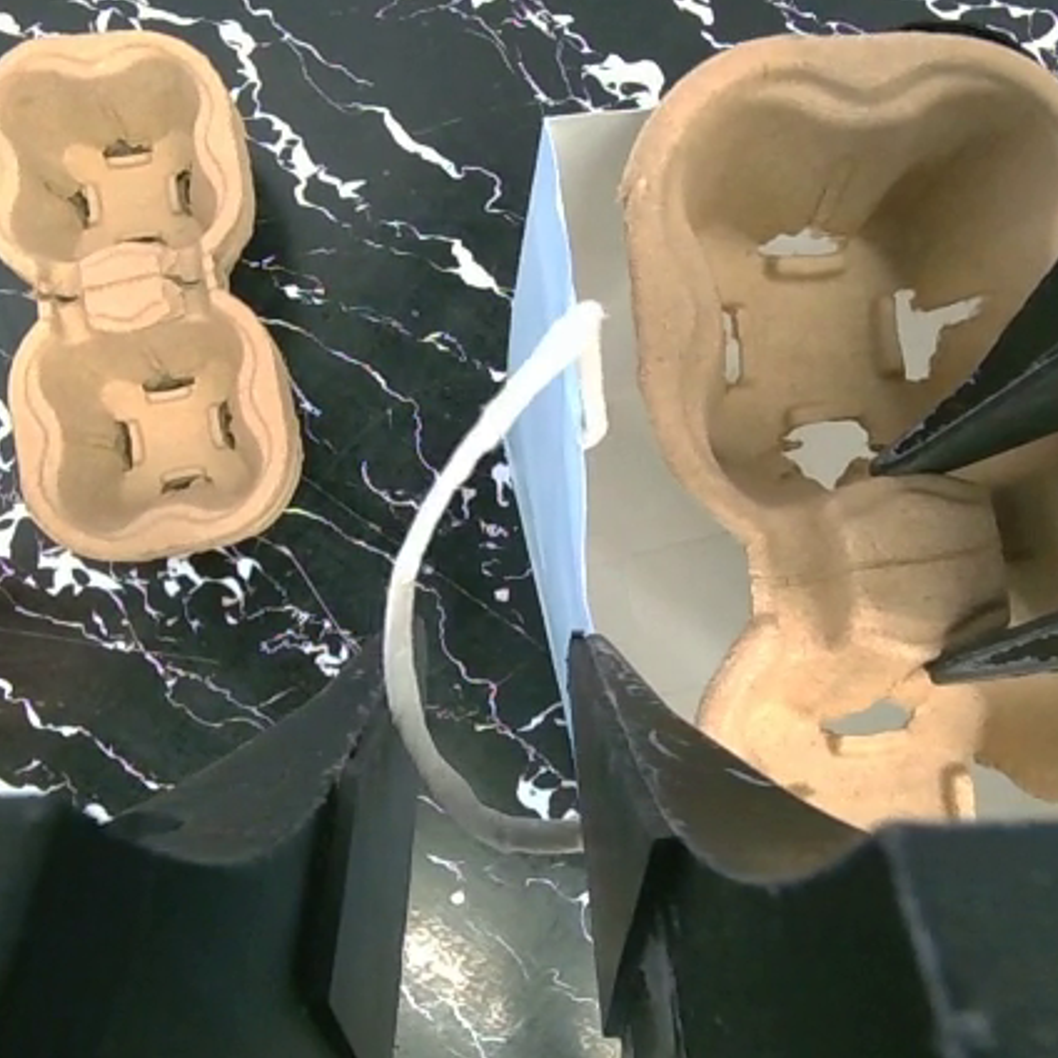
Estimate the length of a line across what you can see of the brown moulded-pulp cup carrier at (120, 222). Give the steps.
Real size ≈ 21.5 cm
Endpoints: (90, 35), (175, 552)
Size in pixels = √((175 − 90)² + (552 − 35)²) = 524 px
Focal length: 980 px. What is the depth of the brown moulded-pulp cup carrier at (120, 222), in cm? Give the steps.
Distance from the camera = focal length × real size / size in pixels = 980 × 21.5 / 524 = 40.2 cm
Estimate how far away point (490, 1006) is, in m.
0.430
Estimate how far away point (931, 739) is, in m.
0.220
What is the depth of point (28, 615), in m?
0.438
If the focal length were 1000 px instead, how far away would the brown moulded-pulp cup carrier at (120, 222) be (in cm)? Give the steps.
Distance from the camera = focal length × real size / size in pixels = 1000 × 21.5 / 524 = 41.0 cm
